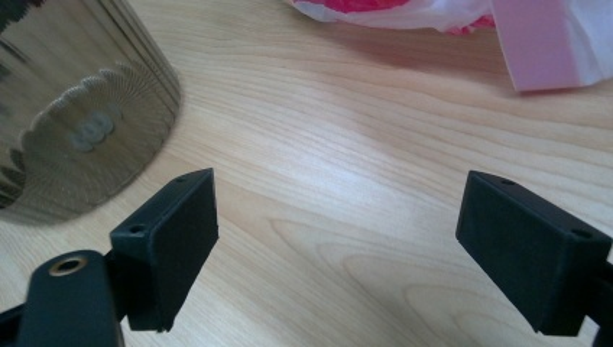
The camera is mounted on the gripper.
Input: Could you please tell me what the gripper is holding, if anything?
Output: The gripper is not holding anything.
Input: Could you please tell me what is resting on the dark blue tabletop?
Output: The tabletop is actually a light wood colour rather than dark blue, and a brownish ribbed container and some pink and white material rest on it.
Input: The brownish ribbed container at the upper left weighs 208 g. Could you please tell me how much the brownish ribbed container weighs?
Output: It weighs 208 g.
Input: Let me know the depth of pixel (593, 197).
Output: 137 mm
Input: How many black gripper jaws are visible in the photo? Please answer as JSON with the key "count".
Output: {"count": 2}
